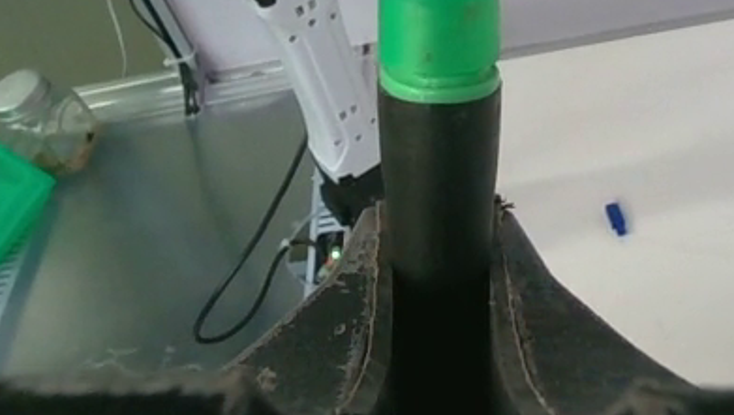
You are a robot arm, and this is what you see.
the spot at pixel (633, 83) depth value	869 mm
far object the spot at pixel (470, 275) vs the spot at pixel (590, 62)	the spot at pixel (590, 62)
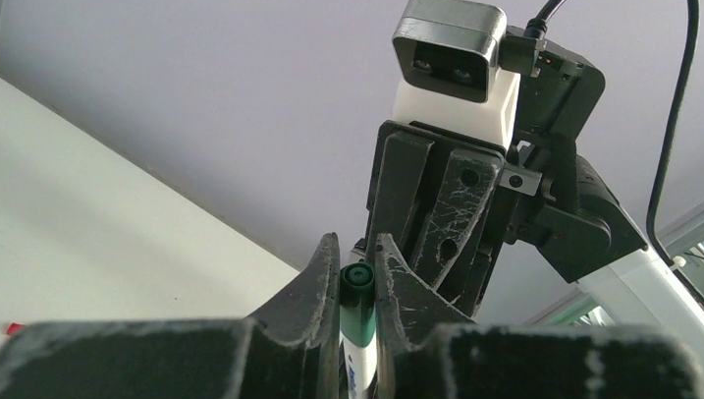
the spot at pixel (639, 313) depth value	294 mm
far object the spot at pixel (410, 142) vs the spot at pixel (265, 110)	the spot at pixel (265, 110)
